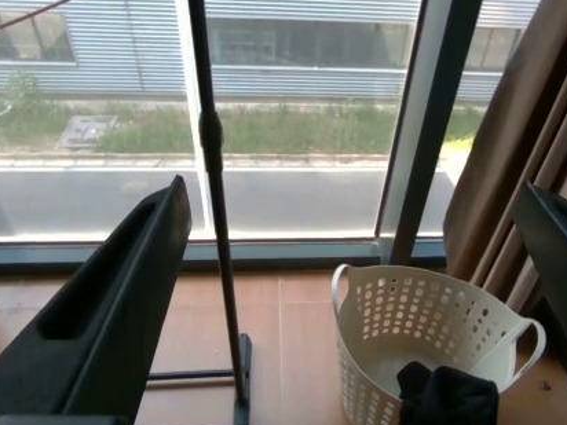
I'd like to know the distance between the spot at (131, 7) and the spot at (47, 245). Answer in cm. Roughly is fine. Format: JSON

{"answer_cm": 82}

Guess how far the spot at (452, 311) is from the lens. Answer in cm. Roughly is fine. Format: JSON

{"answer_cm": 103}

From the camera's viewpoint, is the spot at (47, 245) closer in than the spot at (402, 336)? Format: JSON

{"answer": false}

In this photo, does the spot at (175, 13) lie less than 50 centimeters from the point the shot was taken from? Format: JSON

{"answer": false}

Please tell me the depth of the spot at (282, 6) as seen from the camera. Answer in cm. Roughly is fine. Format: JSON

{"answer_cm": 105}

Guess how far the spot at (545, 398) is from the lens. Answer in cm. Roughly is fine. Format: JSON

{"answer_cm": 108}

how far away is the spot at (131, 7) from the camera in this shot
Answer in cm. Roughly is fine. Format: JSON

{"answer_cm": 109}

